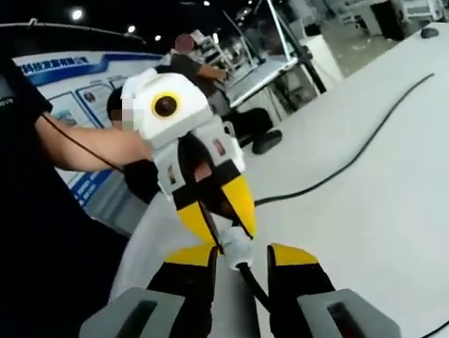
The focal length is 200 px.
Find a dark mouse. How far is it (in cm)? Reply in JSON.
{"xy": [268, 140], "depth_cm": 54.9}
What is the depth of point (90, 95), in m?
1.56
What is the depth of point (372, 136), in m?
0.33
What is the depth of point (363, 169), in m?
0.29
